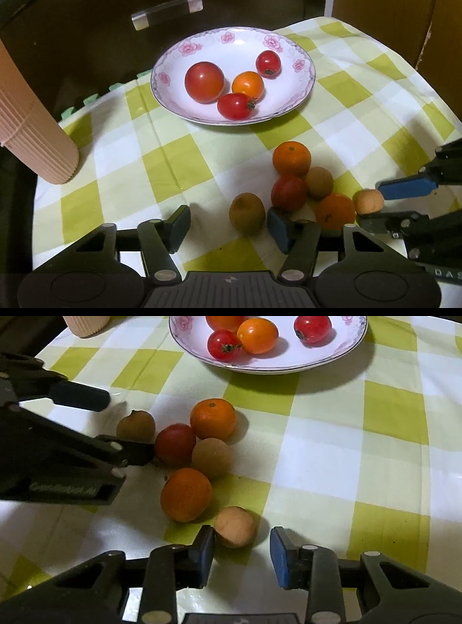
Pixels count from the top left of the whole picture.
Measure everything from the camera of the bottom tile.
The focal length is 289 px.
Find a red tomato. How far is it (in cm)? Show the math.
Location: (175, 445)
Edge pixels: (168, 466), (181, 423)
Span in pixels = √((181 - 168)² + (466 - 423)²) = 45 px
Actual span ≈ 3.1 cm
Distance = focal length · actual span / span in pixels = 289 · 3.1 / 45 = 19.9 cm
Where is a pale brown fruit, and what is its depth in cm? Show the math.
Location: (236, 526)
Edge pixels: (214, 519), (256, 535)
Span in pixels = √((256 - 214)² + (535 - 519)²) = 45 px
Actual span ≈ 2.6 cm
Distance = focal length · actual span / span in pixels = 289 · 2.6 / 45 = 16.7 cm
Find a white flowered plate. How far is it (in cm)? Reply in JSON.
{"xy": [354, 336], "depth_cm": 21.6}
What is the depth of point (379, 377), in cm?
22.9
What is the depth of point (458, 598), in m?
0.052
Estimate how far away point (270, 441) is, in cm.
20.8
